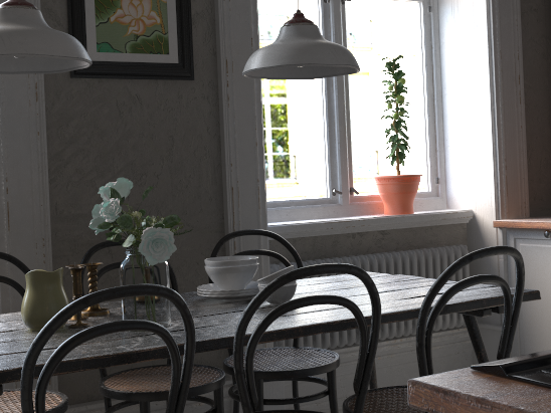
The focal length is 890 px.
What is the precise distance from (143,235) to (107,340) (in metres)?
0.28

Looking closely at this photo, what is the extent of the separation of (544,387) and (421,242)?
139 inches

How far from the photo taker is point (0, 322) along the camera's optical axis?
2.69 metres

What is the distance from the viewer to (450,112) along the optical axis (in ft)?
15.7

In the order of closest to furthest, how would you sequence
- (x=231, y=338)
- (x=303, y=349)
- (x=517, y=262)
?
(x=231, y=338), (x=517, y=262), (x=303, y=349)

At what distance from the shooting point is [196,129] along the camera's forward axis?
3.68 metres

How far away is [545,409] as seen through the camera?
38.9 inches

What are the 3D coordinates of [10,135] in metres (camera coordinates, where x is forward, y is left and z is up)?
(3.27, 0.97, 0.26)

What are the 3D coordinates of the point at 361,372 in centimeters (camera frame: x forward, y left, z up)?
(226, -22, -42)

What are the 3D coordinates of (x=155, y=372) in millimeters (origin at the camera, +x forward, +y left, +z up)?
(3231, 432, -596)

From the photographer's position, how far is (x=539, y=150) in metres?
4.71

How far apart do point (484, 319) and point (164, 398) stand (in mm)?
2280

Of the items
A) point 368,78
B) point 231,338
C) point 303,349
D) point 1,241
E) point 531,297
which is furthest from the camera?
point 368,78

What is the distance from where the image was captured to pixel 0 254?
3.12 m

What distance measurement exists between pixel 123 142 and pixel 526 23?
2.35 m

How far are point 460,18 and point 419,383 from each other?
12.6 feet

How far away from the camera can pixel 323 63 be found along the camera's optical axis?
267 centimetres

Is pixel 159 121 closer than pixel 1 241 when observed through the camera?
No

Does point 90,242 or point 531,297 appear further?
point 90,242

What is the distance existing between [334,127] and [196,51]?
1066 mm

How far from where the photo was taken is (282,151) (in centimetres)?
851

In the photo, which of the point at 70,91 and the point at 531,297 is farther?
the point at 70,91

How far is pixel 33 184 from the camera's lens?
331 centimetres
